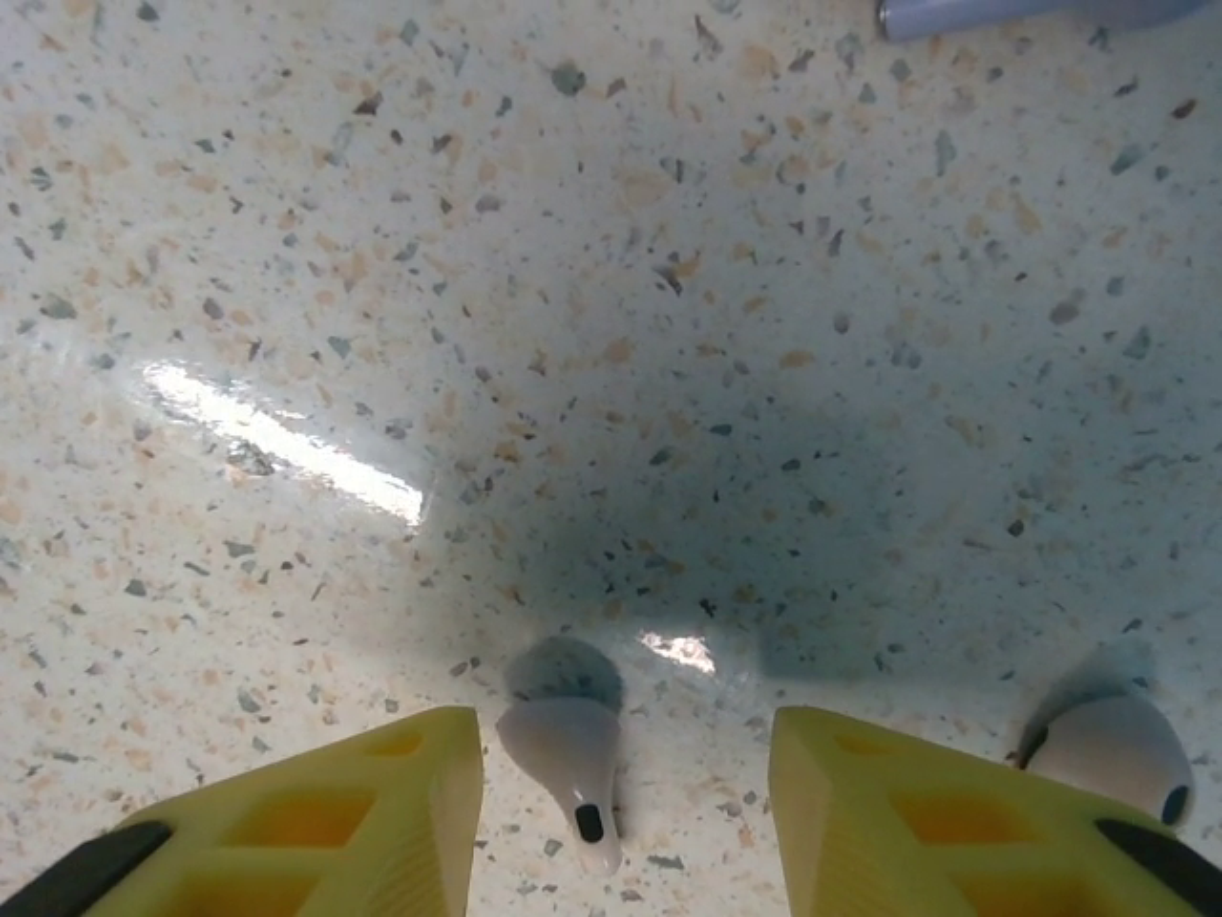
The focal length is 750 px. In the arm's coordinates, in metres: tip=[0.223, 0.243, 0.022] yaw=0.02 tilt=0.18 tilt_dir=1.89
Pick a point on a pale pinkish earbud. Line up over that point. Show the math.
Pale pinkish earbud: pixel (564, 747)
Going straight down, the gripper lands at: (629, 686)
Error right in the image ~ -0.008 m
Error up in the image ~ -0.004 m
Image right, in the arm's axes = (cos(yaw), sin(yaw)) = (cos(0.02), sin(0.02)) = (1.000, 0.020)
Image up, in the arm's axes = (-sin(yaw), cos(yaw)) = (-0.020, 1.000)
Move = error right * image right + error up * image up = -0.008 * (1.000, 0.020) + (-0.004) * (-0.020, 1.000) = (-0.008, -0.004) m
Goal = tip + move = (0.223, 0.243) + (-0.008, -0.004) = (0.215, 0.239) m
Distance to move = sqrt((-0.008)**2 + (-0.004)**2) = 0.009 m
Lined up to begin with (within 0.02 m)? 0.009 < 0.02, so yes
